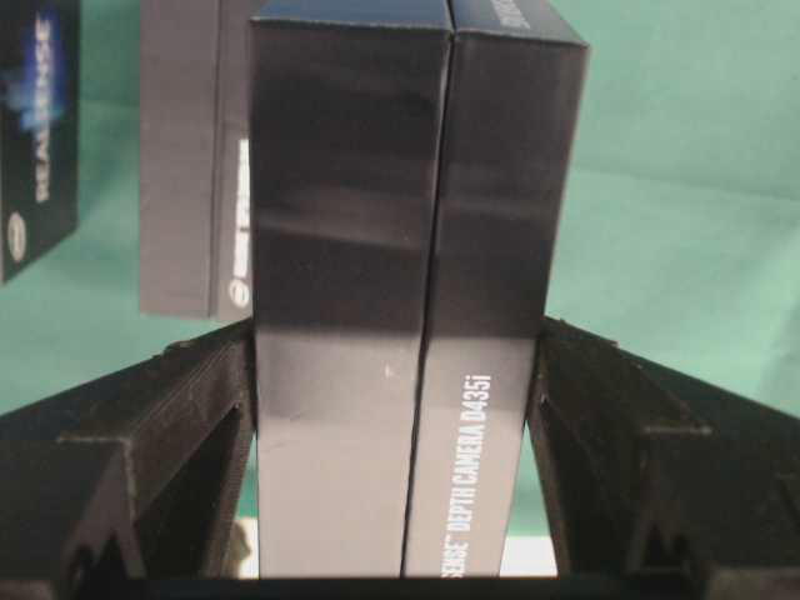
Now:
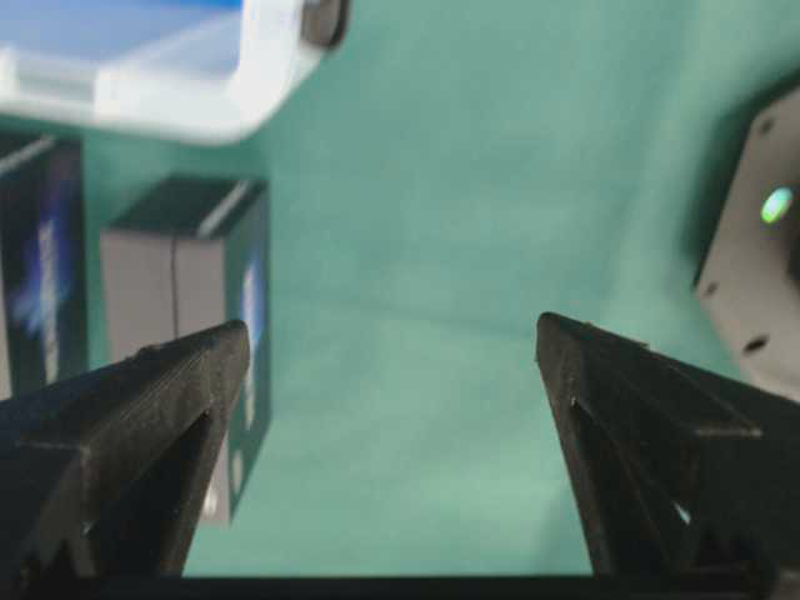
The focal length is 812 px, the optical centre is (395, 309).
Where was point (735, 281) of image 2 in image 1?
out of view
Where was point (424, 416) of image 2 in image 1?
[638, 287]
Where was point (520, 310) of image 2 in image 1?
[749, 163]
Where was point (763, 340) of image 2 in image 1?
out of view
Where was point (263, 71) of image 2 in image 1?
out of view
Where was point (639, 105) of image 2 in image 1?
out of view
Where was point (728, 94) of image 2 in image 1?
out of view
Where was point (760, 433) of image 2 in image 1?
on the gripper
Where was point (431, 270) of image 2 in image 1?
[661, 121]
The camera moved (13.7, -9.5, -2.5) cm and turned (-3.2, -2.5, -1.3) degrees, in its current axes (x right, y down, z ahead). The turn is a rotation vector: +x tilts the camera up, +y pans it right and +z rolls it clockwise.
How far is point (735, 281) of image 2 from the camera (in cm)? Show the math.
In image 1: out of view, so can't triangulate
Depth by eye ≈ 39.4 cm
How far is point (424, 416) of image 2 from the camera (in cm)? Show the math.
In image 1: (638, 287)
Lens distortion: small
Without the rotation = (638, 287) rotated by (3.2, 2.5, 1.3) degrees = (679, 247)
Disparity in x = 679 − 424 = 255 px
Pixels from centre = 679 − 395 = 284 px
Depth = (focal length × move right − pixels from centre × move ahead) ÷ disparity = (812 × 13.7 − 284 × (-2.5)) ÷ 255 = (11124.4 − (-710)) ÷ 255 = 11834.4 ÷ 255 = 46.4 cm
